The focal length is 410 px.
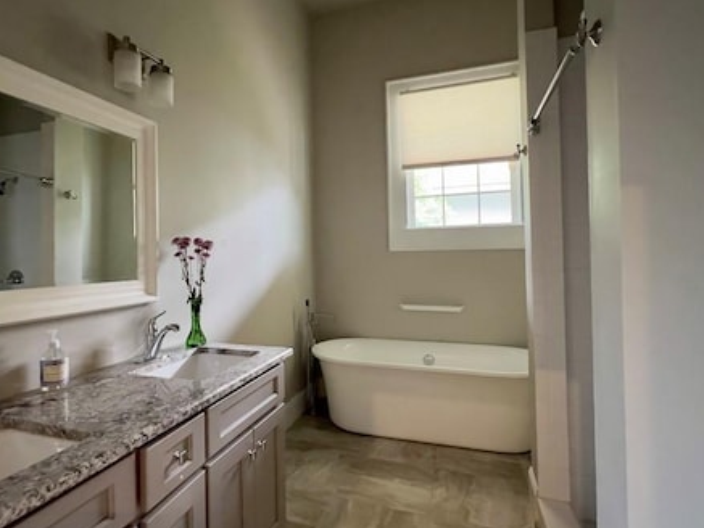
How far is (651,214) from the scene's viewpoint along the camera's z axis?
2.93ft

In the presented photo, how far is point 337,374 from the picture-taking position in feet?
9.19

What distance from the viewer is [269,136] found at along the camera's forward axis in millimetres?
2757

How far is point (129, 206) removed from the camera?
61.5 inches

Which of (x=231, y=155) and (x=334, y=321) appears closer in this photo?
(x=231, y=155)

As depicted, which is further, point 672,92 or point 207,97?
point 207,97

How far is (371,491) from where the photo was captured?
2.18m

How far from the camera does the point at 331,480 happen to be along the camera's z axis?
226cm

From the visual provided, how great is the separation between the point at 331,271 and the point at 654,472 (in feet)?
9.02

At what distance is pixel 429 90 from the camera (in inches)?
131

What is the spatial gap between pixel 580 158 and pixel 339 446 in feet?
6.85

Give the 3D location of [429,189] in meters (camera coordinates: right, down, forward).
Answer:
(0.59, -0.60, 3.37)

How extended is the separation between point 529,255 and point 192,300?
1.59 metres

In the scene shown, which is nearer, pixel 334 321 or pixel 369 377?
pixel 369 377

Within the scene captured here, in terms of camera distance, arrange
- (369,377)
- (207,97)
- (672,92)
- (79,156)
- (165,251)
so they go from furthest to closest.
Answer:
(369,377) > (207,97) > (165,251) > (79,156) > (672,92)

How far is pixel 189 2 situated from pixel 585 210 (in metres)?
2.09

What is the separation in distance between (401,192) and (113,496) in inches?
114

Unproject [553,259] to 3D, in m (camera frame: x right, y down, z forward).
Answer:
(0.87, -0.02, 1.95)

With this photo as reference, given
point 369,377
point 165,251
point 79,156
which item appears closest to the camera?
point 79,156

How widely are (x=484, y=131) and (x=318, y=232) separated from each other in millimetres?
1516

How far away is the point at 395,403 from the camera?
2718 millimetres

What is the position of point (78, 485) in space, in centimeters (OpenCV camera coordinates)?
(-53, 43, 75)

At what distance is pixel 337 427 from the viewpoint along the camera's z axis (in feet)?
9.59
